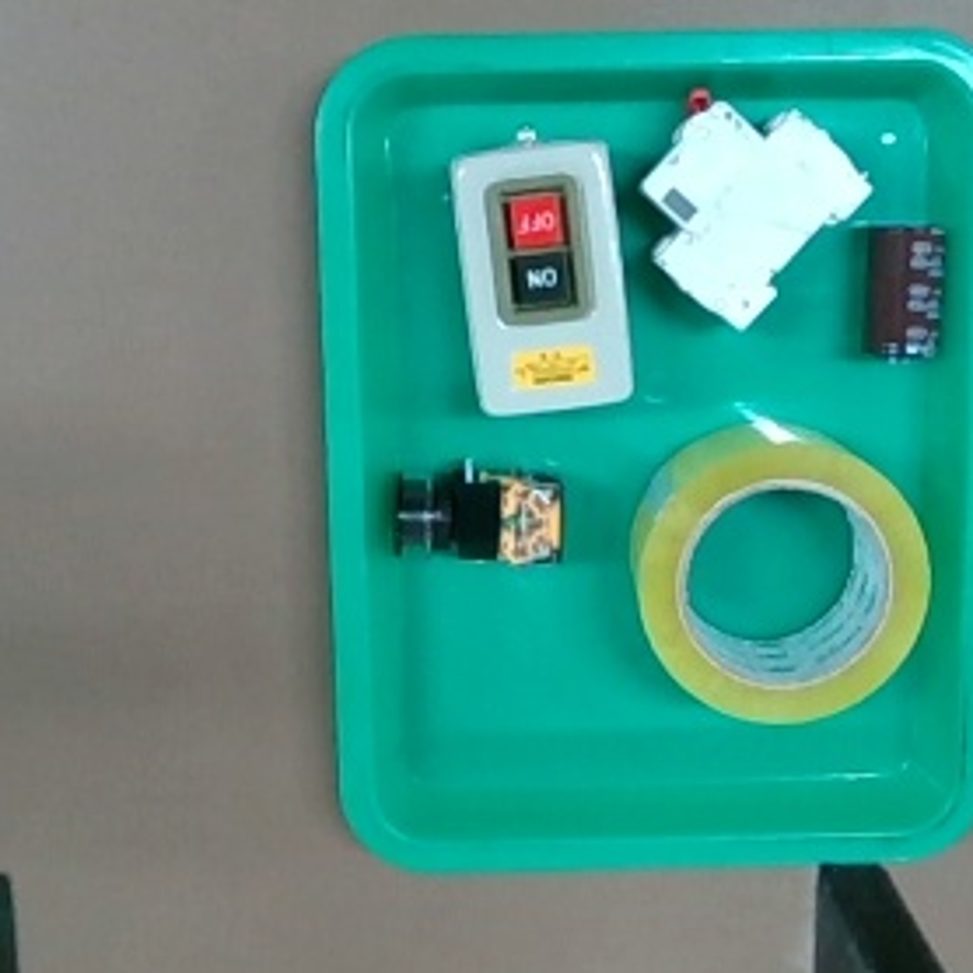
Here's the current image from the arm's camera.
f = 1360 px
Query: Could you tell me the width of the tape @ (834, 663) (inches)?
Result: Approximately 4.6 inches.
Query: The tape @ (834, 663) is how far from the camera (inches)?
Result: Approximately 20.7 inches.
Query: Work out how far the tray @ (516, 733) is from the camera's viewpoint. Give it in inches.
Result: Approximately 22.5 inches.
